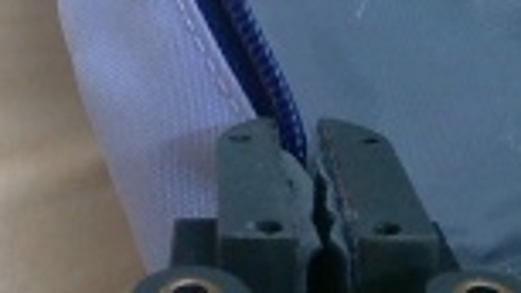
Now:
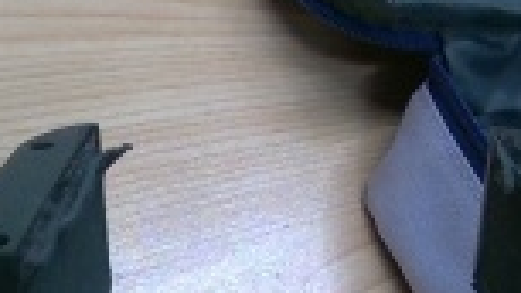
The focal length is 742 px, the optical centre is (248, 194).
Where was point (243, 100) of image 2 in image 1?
out of view
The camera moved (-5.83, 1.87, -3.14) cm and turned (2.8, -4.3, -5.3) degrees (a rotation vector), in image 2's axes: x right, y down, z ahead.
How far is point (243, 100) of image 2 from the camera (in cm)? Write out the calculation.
Match in image 1: out of view, so can't triangulate
Depth ≈ 21.9 cm
